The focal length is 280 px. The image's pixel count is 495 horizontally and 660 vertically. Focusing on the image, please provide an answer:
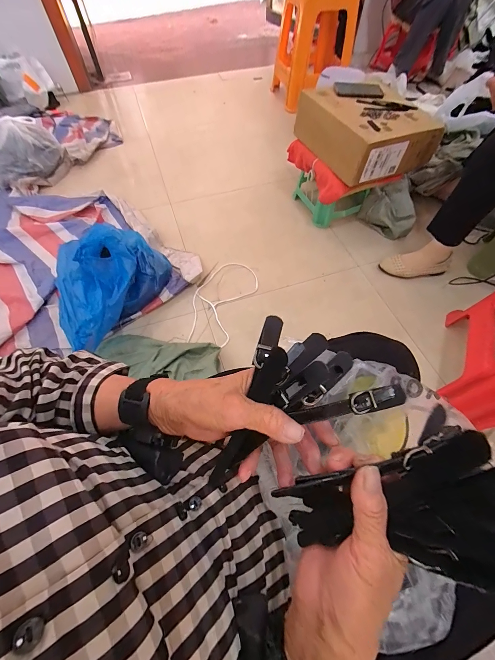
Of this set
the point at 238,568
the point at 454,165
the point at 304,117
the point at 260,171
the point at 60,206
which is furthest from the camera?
the point at 260,171

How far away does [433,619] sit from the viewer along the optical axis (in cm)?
22.3

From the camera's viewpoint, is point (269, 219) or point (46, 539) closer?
point (46, 539)

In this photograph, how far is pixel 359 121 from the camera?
34.31 inches

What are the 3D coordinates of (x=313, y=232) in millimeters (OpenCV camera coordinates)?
(275, -404, 1145)

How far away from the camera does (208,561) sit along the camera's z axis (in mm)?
214

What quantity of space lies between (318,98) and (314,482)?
1.150 metres

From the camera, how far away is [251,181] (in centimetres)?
146.4

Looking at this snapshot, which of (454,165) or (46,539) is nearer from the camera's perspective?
(46,539)

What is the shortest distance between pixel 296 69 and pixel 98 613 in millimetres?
2271

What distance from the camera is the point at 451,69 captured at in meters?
1.771

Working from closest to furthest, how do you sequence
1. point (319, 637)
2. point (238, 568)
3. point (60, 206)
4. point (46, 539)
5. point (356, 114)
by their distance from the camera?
point (46, 539) < point (319, 637) < point (238, 568) < point (356, 114) < point (60, 206)

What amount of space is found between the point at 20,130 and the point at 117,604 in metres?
1.767

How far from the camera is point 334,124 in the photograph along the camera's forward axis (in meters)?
0.898

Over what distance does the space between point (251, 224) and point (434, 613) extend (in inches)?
44.80

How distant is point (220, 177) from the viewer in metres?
1.491

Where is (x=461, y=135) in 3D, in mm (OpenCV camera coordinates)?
(895, -816, 1157)

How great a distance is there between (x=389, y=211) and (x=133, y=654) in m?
1.293

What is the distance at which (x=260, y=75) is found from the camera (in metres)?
2.037

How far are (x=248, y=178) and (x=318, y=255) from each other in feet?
2.308

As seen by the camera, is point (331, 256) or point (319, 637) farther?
point (331, 256)

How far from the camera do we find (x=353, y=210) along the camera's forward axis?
112.8 centimetres

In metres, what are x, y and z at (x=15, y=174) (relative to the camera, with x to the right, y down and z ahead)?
(-1.081, -0.726, 1.289)
